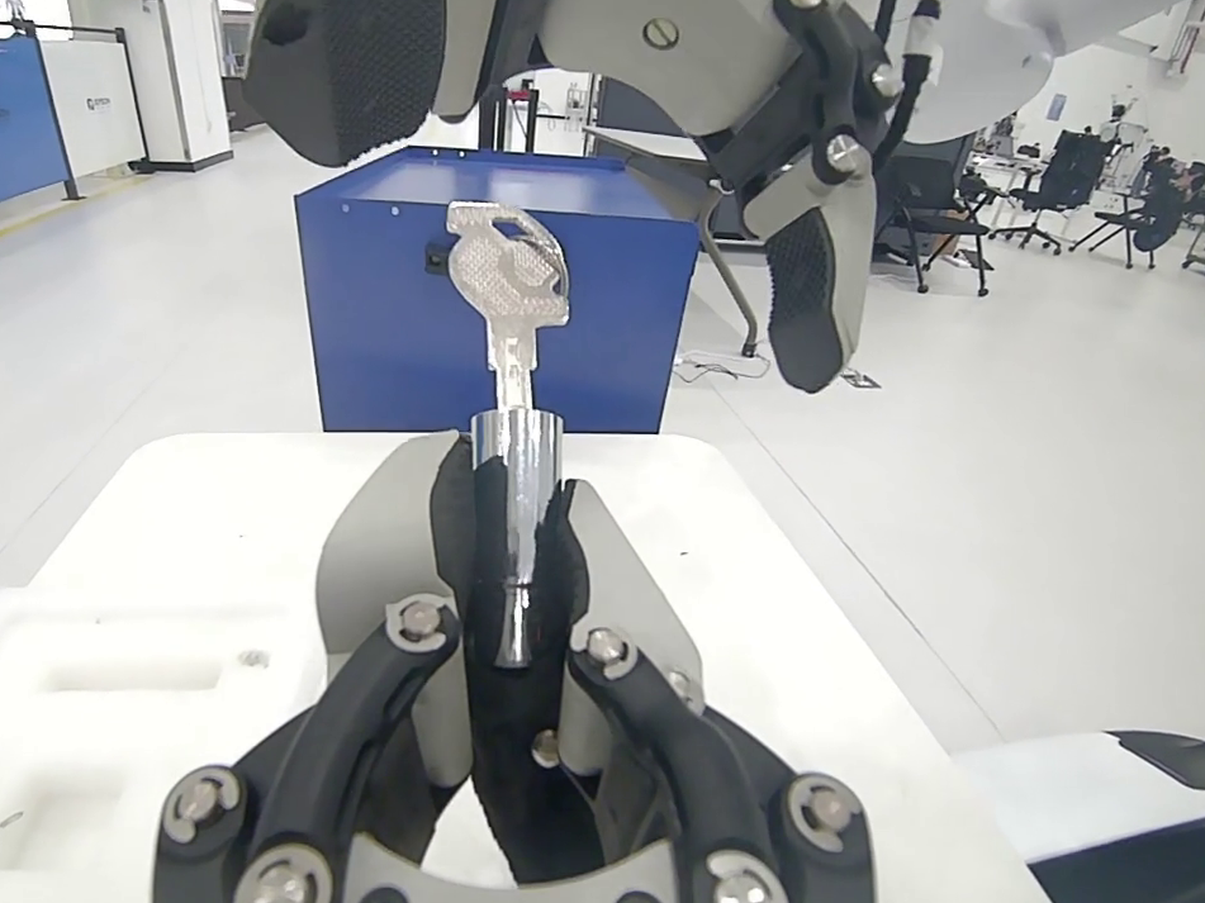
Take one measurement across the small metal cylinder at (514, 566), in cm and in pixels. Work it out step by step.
Actual size ≈ 5.0 cm
Edges: (513, 668), (517, 409)
Size in the image = √((517 − 513)² + (668 − 409)²) = 259 px
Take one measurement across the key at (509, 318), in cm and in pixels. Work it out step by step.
Actual size ≈ 4.6 cm
Edges: (506, 206), (513, 408)
Size in the image = √((513 − 506)² + (408 − 206)²) = 202 px
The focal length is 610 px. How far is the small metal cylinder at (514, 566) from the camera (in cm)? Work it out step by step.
Distance from the camera = focal length × actual size ÷ size in the image = 610 × 5.0 ÷ 259 = 11.8 cm
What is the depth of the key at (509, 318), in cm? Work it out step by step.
Distance from the camera = focal length × actual size ÷ size in the image = 610 × 4.6 ÷ 202 = 13.9 cm
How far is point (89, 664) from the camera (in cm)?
33.6
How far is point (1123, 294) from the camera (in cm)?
408.3
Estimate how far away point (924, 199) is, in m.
3.925
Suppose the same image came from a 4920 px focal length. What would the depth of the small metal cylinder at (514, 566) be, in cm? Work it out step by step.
Distance from the camera = focal length × actual size ÷ size in the image = 4920 × 5.0 ÷ 259 = 95.0 cm
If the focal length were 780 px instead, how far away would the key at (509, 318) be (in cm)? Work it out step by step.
Distance from the camera = focal length × actual size ÷ size in the image = 780 × 4.6 ÷ 202 = 17.8 cm
